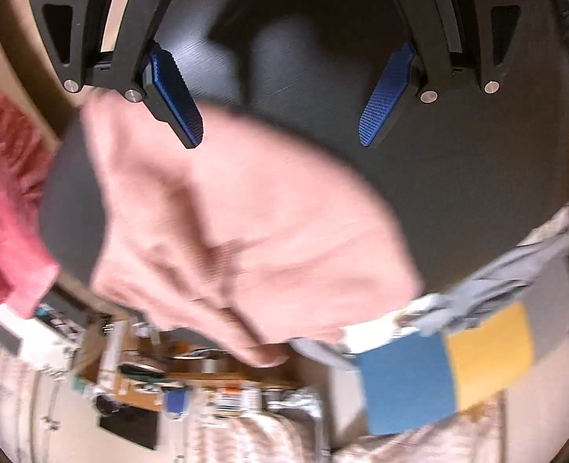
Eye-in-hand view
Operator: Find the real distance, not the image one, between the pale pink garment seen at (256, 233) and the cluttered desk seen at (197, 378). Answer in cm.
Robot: Just about 100.2 cm.
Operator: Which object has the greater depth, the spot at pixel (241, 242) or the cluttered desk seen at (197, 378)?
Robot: Looks like the cluttered desk seen at (197, 378).
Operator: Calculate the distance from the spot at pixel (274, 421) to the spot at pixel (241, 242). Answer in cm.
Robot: It's about 112.7 cm.
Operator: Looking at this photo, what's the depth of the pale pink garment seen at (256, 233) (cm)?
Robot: The camera is 21.9 cm from the pale pink garment seen at (256, 233).
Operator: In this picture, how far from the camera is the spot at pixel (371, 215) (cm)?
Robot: The camera is 22.0 cm from the spot at pixel (371, 215).
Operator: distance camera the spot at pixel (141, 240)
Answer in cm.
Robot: Roughly 19.3 cm.
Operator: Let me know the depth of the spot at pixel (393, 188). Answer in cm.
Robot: I'd estimate 22.4 cm.
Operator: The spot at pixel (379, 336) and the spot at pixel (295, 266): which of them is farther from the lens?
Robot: The spot at pixel (379, 336) is farther.
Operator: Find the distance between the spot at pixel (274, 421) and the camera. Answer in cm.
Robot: Close to 90.3 cm.
